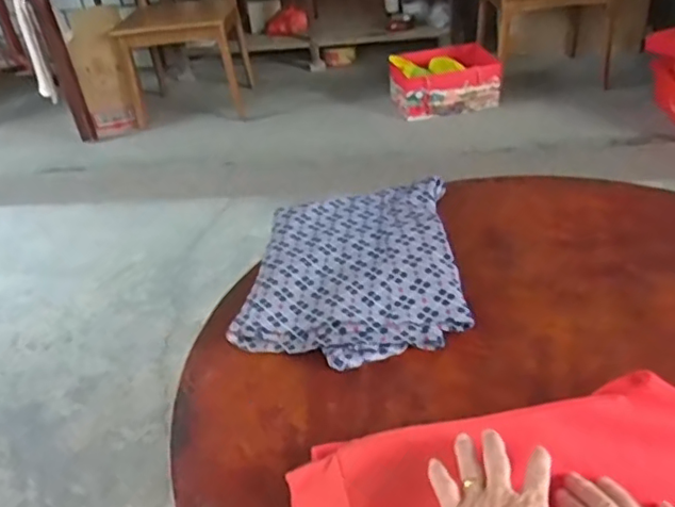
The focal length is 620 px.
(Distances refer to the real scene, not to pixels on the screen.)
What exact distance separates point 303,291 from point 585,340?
33.2 cm

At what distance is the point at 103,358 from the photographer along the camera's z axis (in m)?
1.605

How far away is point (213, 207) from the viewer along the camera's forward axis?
2313 mm

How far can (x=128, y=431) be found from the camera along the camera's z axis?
1406 mm

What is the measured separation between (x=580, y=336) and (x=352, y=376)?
10.21 inches

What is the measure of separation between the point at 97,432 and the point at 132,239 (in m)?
0.916

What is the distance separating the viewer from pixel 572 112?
2726mm

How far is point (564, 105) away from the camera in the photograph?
273.2 cm

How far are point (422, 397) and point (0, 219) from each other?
221.5 cm

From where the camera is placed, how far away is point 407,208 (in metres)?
0.904

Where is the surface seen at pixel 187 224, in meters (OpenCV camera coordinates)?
(-0.542, -0.106, 2.263)

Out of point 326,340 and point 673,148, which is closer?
point 326,340

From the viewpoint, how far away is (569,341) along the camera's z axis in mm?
697

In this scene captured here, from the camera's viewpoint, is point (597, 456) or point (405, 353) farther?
point (405, 353)

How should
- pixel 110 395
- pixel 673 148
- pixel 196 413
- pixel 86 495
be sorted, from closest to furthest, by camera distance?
pixel 196 413
pixel 86 495
pixel 110 395
pixel 673 148

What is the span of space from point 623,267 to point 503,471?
0.414m

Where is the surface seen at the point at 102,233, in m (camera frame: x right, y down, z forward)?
(-0.810, -0.068, 2.153)

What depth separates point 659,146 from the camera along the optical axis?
91.52 inches

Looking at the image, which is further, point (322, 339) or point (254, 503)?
point (322, 339)

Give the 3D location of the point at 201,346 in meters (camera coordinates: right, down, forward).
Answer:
(-0.161, 0.111, 0.743)

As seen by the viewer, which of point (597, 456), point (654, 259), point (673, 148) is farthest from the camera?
point (673, 148)

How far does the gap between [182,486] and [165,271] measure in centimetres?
141.9

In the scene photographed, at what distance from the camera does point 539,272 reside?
820 millimetres
